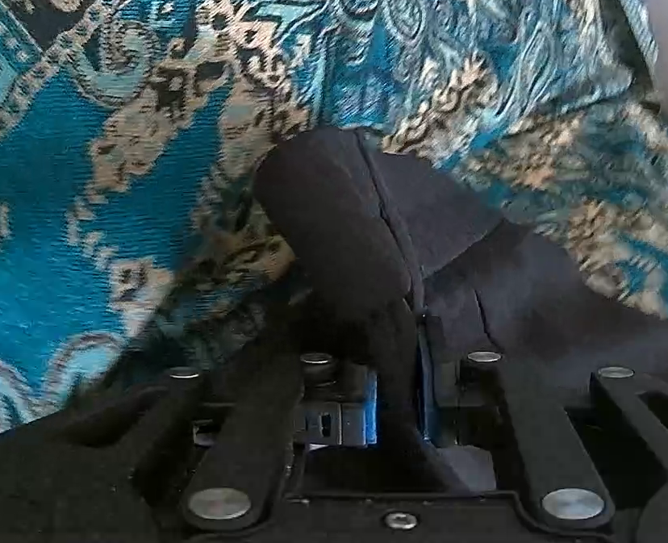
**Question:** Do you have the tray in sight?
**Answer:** no

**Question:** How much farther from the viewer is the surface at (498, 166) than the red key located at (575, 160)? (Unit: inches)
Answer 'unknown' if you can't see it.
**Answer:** unknown

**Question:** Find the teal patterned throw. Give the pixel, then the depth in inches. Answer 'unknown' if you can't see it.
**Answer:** (81, 14), 6.0 inches

